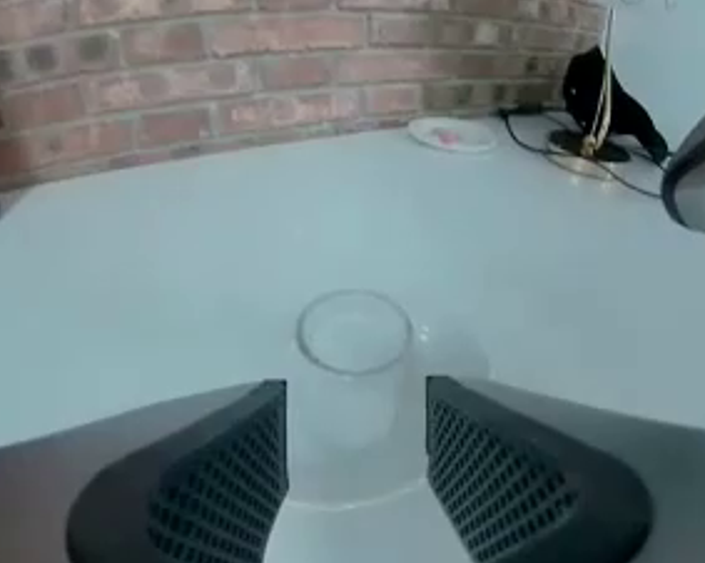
Give me the depth of pixel (168, 382). I need it in millimetres. No need to be exact. Number only. -> 254
Give me the depth of pixel (611, 193). I need it in millimetres. No need to be exact. Number only. -> 469
Give me the depth of pixel (663, 28). I need it in millimetres. No need to be exact. Number only. -> 562
Give me the depth of pixel (255, 68). I need it in millimetres. No need to be exact. Number only. -> 471
Give me the depth of pixel (387, 175). I need it in millimetres. No need to be exact. Number only. -> 491
